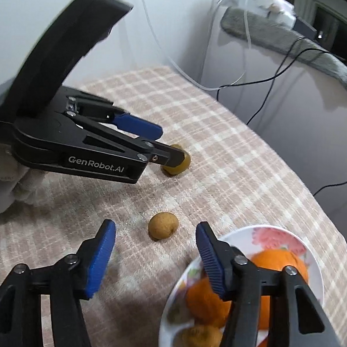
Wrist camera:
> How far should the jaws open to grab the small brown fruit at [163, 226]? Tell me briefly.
About 0.03 m.
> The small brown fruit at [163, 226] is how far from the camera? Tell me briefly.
Roughly 0.15 m from the viewpoint.
